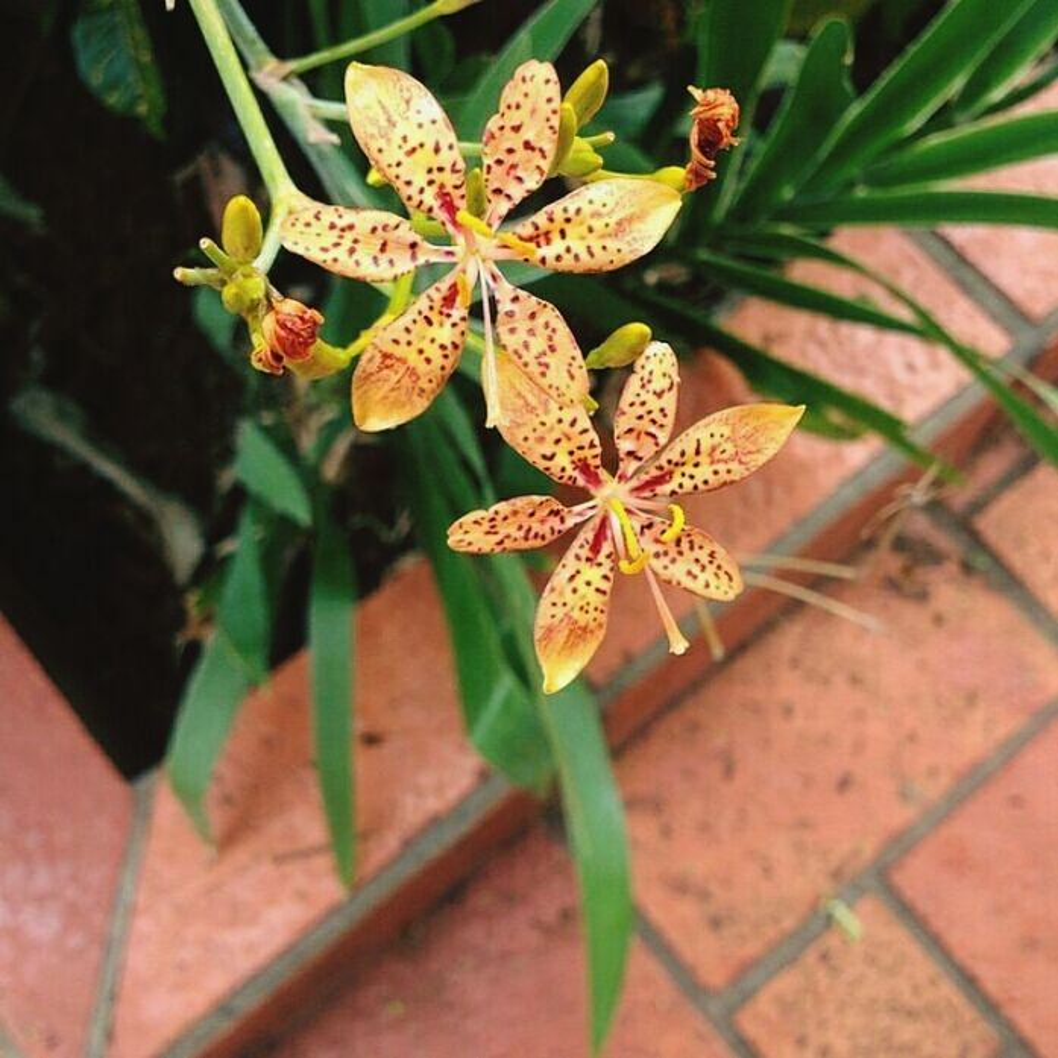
Which has the larger distance to the camera, the orange spotted flower at <474, 240> or the green leaf at <333, 683>? Answer in JSON.
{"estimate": "green leaf"}

Is the gap between the camera and point <533, 381> smaller than 25 cm? Answer in JSON.
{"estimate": false}

is the flower cluster at <527, 334> closer than 41 cm to the camera
Answer in JSON.
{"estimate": true}

distance camera the green bud sheath at <242, 229>
Report lengths in cm. Answer in JSON.
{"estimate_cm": 31.8}

what is distance of point <691, 708> to the camera
Report lengths in cm. Answer in JSON.
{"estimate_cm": 60.6}

